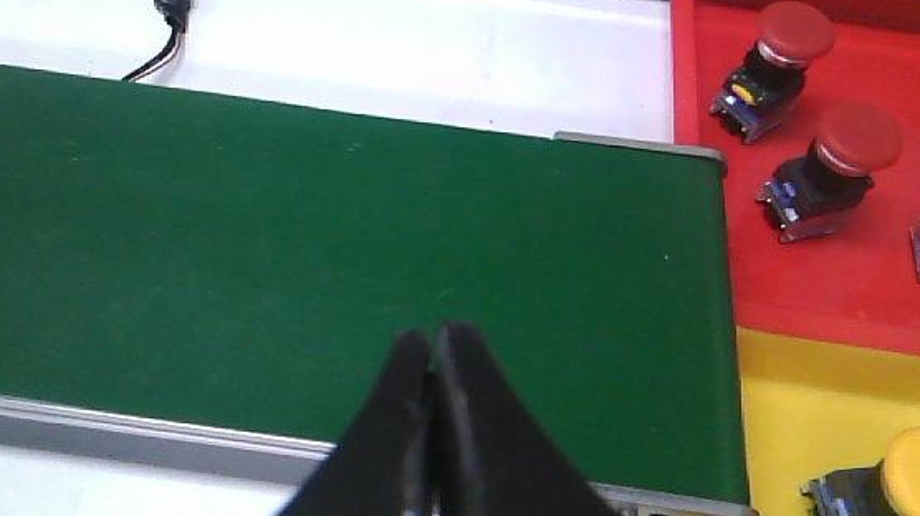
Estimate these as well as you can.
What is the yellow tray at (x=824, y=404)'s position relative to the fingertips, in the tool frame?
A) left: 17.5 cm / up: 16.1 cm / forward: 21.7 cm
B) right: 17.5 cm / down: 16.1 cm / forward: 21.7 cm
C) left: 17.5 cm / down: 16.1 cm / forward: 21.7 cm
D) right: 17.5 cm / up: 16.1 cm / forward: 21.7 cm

B) right: 17.5 cm / down: 16.1 cm / forward: 21.7 cm

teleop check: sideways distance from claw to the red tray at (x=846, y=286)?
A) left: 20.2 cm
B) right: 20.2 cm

B) right: 20.2 cm

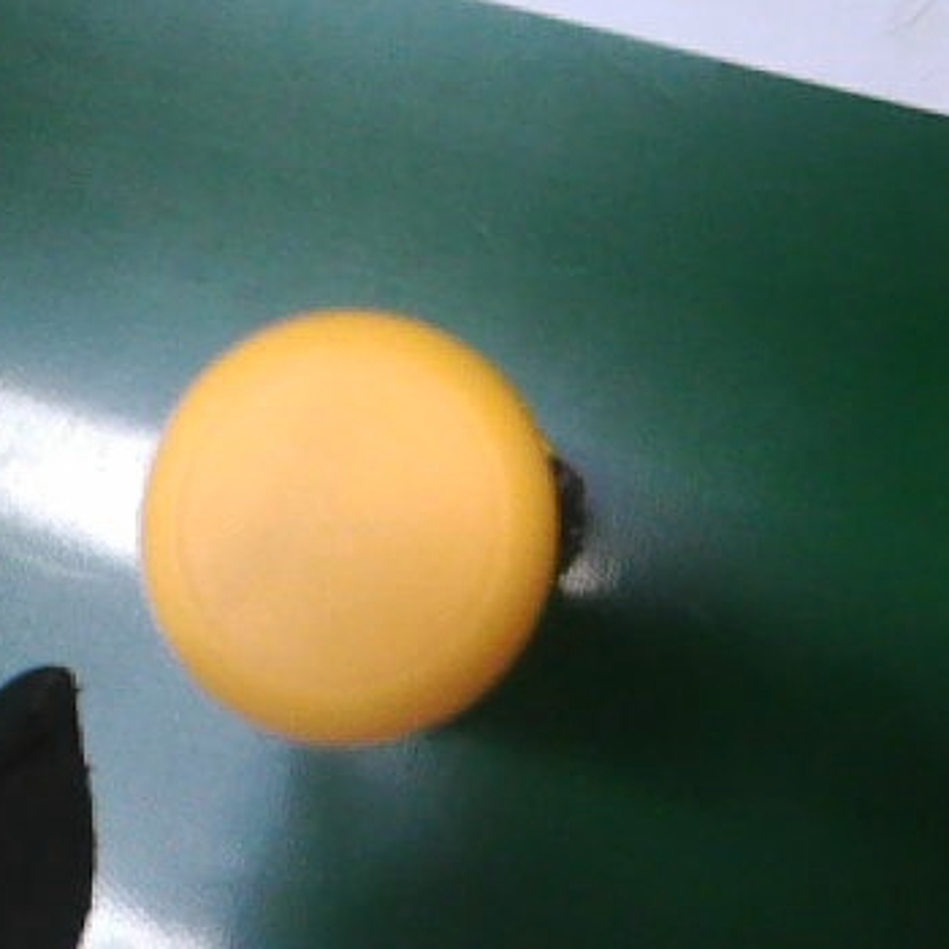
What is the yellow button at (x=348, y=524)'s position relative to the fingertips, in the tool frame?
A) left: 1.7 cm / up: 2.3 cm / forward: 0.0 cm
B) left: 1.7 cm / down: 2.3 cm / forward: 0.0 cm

A) left: 1.7 cm / up: 2.3 cm / forward: 0.0 cm

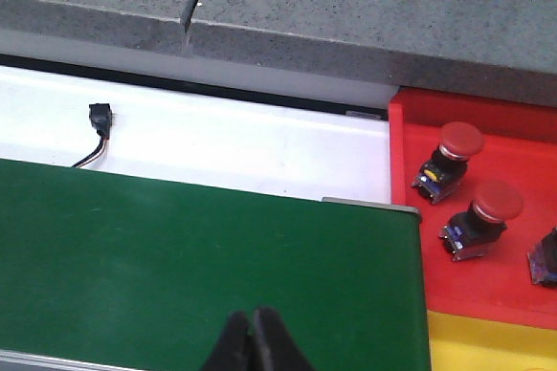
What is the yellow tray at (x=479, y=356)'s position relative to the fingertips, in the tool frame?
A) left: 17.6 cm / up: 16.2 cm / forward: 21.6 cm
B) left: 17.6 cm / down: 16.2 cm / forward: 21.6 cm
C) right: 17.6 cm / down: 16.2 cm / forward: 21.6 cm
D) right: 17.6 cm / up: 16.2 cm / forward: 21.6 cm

C) right: 17.6 cm / down: 16.2 cm / forward: 21.6 cm

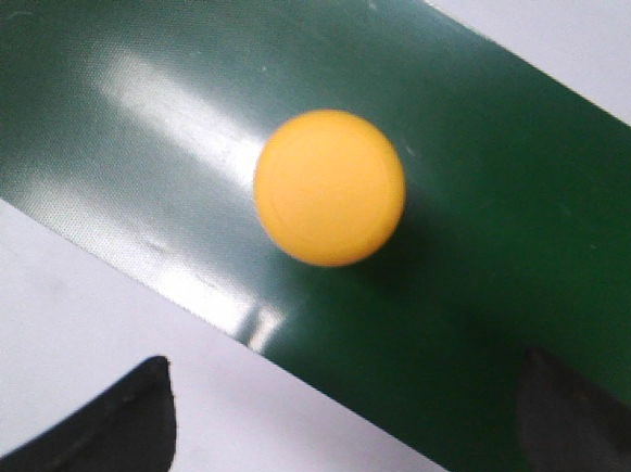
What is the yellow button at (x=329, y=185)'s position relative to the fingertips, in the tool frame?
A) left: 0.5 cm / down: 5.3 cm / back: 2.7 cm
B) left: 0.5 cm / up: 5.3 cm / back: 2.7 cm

B) left: 0.5 cm / up: 5.3 cm / back: 2.7 cm

